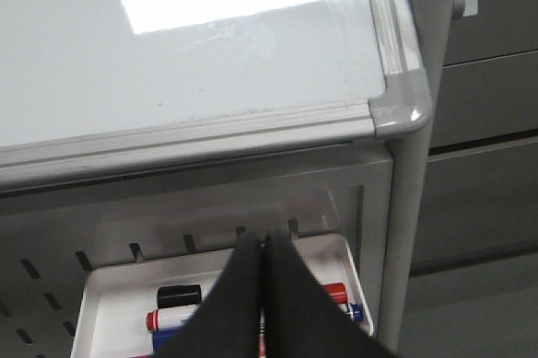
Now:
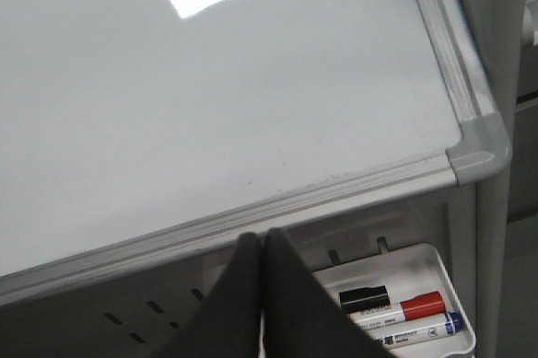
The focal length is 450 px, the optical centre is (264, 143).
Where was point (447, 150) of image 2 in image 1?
[369, 100]
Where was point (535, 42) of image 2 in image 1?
[465, 13]
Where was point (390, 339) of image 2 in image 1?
hidden
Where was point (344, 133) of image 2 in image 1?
[269, 69]
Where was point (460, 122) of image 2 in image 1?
[385, 75]
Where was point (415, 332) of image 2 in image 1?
hidden
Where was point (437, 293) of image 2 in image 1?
[341, 284]
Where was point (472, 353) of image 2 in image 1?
hidden
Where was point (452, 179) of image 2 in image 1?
[370, 128]
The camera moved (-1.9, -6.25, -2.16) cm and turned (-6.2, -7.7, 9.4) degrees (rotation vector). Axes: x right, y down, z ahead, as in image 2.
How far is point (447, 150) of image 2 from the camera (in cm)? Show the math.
Match in image 1: (369, 100)
Lens distortion: small
Without the rotation = (369, 100) rotated by (6.2, 7.7, -9.4) degrees = (424, 25)
Parallax in y = 25 - 150 = -125 px
Pixels from centre = 25 - 143 = -118 px
Depth = (focal length · move down - pixels from centre · move ahead) / parallax = (450 · (-6.25) - (-118) · (-2.16)) / (-125) = (-2812.5 - 254.88) / (-125) = -3067.38 / (-125) = 24.5 cm
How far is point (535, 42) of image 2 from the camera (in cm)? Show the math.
Match in image 1: (465, 13)
Lens distortion: small
Without the rotation = (465, 13) rotated by (6.2, 7.7, -9.4) degrees = (522, -94)
Parallax in y = -94 - 42 = -136 px
Pixels from centre = -94 - 143 = -237 px
Depth = (focal length · move down - pixels from centre · move ahead) / parallax = (450 · (-6.25) - (-237) · (-2.16)) / (-136) = (-2812.5 - 511.92) / (-136) = -3324.42 / (-136) = 24.4 cm
